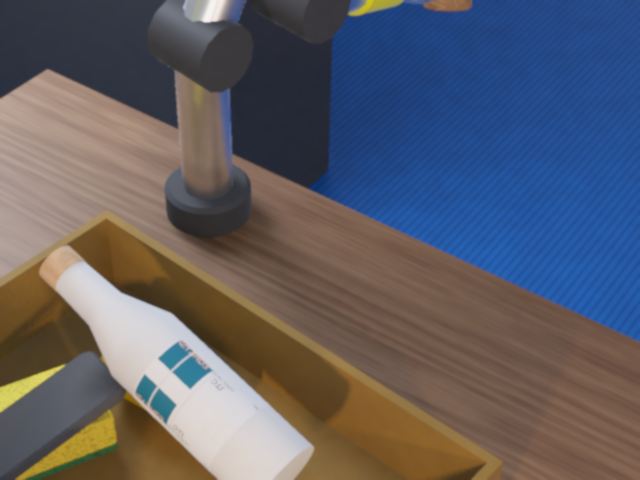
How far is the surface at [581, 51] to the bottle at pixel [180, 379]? About 228.5 centimeters apart.
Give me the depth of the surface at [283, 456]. 80.9 centimeters.
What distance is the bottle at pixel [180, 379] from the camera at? That's 82.9 centimeters.
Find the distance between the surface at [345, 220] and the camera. It's roughly 114.5 centimeters from the lens.
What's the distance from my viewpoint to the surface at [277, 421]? The surface at [277, 421] sits about 82.8 centimeters away.
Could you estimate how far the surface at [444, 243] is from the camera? That's 240.9 centimeters.
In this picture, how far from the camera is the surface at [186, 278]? Roughly 98.9 centimeters.
